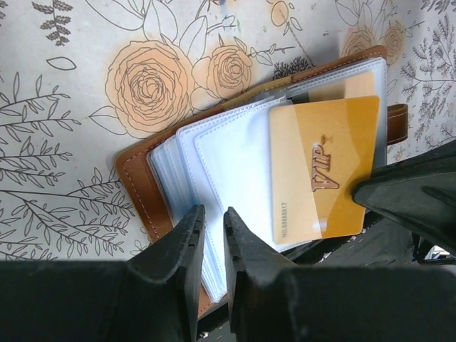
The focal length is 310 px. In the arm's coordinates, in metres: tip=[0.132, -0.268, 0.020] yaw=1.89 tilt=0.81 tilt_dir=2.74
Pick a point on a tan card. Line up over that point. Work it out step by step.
Tan card: pixel (323, 132)
Spot straight below the gripper: (209, 211)
Offset right in the image ≈ 0.056 m
Offset up in the image ≈ 0.037 m
Image right, in the arm's axes = (cos(yaw), sin(yaw)) = (cos(1.89), sin(1.89)) = (-0.314, 0.949)
Image up, in the arm's axes = (-sin(yaw), cos(yaw)) = (-0.949, -0.314)
Move = offset right × image right + offset up × image up = 0.056 × (-0.314, 0.949) + 0.037 × (-0.949, -0.314) = (-0.053, 0.042) m
Target = tip + move = (0.132, -0.268) + (-0.053, 0.042) = (0.079, -0.226) m
Distance to move = √((-0.053)² + 0.042²) = 0.068 m
Lined up before the move (within 0.02 m)? 0.068 ≥ 0.02, so no
